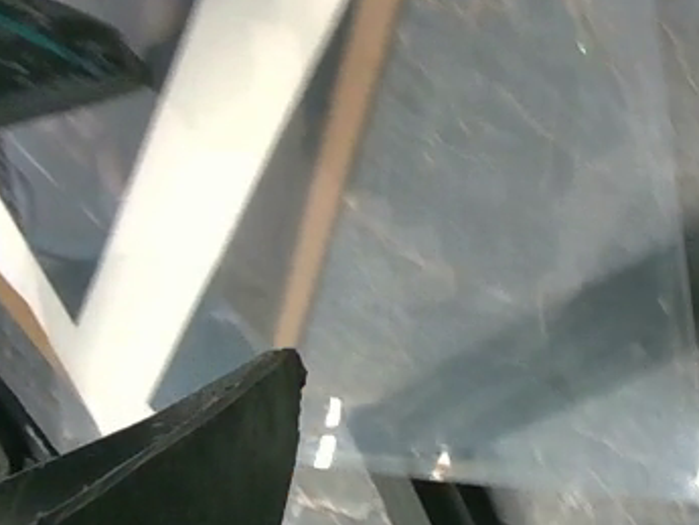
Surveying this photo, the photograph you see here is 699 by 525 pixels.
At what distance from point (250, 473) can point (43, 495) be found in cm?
3.8

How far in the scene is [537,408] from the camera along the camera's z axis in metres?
0.209

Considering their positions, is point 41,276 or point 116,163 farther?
point 41,276

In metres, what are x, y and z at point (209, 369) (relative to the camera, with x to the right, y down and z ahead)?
(-0.045, 0.036, 0.313)

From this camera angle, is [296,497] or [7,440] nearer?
[296,497]

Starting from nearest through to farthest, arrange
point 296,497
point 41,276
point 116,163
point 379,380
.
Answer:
point 379,380 → point 296,497 → point 116,163 → point 41,276

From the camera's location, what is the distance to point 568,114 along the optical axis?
18.6cm

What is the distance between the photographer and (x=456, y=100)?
0.209m

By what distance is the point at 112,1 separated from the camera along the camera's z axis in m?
0.312

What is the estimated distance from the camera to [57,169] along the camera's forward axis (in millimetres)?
363

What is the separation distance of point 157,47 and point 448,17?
0.123 metres

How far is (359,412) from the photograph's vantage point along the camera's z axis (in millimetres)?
260

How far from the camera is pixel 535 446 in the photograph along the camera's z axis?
211 mm

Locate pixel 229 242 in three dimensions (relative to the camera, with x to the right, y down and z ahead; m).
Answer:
(-0.035, -0.006, 0.288)

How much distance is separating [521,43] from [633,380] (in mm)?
79

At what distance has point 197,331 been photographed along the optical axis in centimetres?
31.4

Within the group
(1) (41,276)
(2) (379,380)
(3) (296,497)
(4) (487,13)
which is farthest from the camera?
(1) (41,276)

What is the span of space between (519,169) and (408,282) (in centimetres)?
4.9

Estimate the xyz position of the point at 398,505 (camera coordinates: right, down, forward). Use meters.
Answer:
(0.014, 0.067, 0.243)

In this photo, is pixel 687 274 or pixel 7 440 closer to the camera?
pixel 687 274

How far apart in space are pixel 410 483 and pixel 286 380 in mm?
106

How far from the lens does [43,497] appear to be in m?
0.092

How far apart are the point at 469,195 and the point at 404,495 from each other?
86mm
